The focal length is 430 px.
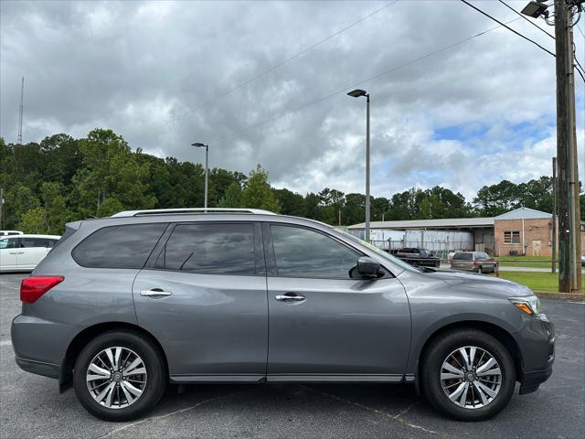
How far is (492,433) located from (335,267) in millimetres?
1772

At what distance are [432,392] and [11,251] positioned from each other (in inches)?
751

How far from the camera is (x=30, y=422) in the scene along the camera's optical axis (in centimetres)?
354

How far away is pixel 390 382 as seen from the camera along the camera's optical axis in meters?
3.57

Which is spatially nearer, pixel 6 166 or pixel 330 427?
pixel 330 427

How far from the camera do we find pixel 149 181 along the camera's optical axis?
72750mm

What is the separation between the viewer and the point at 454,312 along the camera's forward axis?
11.6 ft

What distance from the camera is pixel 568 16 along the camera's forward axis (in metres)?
12.6

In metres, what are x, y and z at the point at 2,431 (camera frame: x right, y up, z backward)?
(-2.28, -1.66, -3.34)

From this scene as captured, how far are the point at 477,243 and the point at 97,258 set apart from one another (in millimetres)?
69361

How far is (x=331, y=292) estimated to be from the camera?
3562 mm

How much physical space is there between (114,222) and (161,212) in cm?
43

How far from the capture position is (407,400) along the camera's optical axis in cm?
401

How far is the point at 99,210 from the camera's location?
33000mm

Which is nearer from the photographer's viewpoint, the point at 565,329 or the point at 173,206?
the point at 565,329

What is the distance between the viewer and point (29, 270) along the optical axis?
60.0 feet

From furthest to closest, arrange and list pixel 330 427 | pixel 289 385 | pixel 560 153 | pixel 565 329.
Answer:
pixel 560 153
pixel 565 329
pixel 289 385
pixel 330 427

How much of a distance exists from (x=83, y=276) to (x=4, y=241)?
1736cm

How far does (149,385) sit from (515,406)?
3.27 metres

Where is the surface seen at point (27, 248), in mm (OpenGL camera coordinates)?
(-11141, -1212, -17953)

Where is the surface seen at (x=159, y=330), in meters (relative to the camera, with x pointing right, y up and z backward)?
(-1.10, -0.92, -3.54)

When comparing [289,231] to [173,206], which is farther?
[173,206]

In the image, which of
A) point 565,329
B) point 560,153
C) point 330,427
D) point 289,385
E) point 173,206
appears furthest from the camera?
point 173,206
